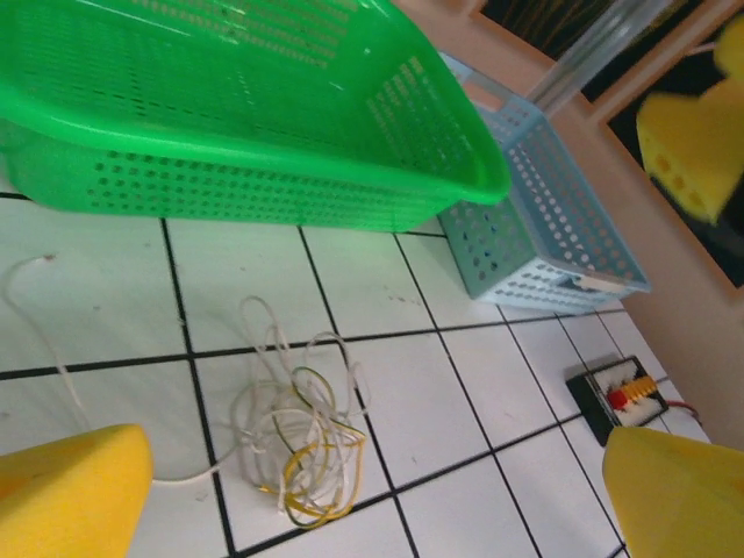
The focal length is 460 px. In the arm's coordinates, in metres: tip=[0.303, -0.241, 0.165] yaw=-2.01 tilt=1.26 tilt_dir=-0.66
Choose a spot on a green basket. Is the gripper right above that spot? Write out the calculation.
Green basket: pixel (274, 111)
Going straight down, the gripper lands: below the picture
Error right in the picture: about -0.010 m
Error up in the picture: about 0.343 m
Picture right, in the arm's axes = (cos(yaw), sin(yaw)) = (cos(-2.01), sin(-2.01)) = (-0.425, -0.905)
Picture up, in the arm's axes = (-sin(yaw), cos(yaw)) = (0.905, -0.425)
Move = error right * picture right + error up * picture up = -0.010 * (-0.425, -0.905) + 0.343 * (0.905, -0.425) = (0.315, -0.137) m
Goal = tip + move = (0.303, -0.241) + (0.315, -0.137) = (0.618, -0.378) m
Length of the move = sqrt(0.315^2 + (-0.137)^2) = 0.344 m
Lined up (within 0.02 m)? 0.344 >= 0.02, so no
